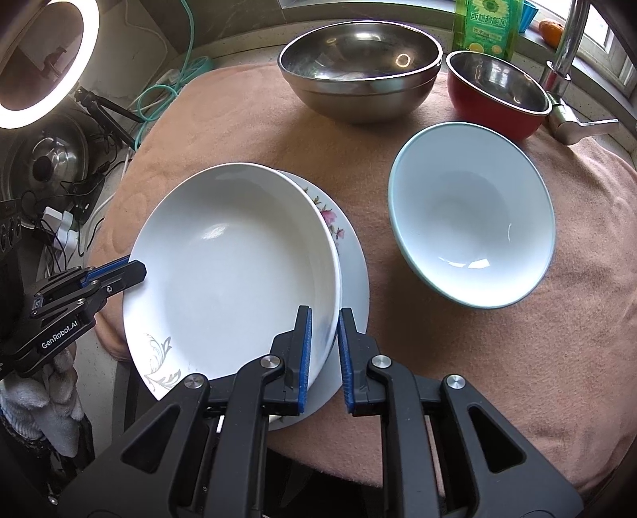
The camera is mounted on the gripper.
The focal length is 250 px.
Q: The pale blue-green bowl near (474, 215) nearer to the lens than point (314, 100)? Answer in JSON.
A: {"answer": true}
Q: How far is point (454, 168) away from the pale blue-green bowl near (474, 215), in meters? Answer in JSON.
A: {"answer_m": 0.03}
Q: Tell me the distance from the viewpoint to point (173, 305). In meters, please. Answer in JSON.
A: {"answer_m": 0.17}
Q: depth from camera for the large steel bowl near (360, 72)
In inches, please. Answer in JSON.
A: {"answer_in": 8}
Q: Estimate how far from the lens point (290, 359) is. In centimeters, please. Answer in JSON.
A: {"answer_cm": 8}
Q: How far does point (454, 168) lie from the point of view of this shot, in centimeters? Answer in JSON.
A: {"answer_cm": 14}
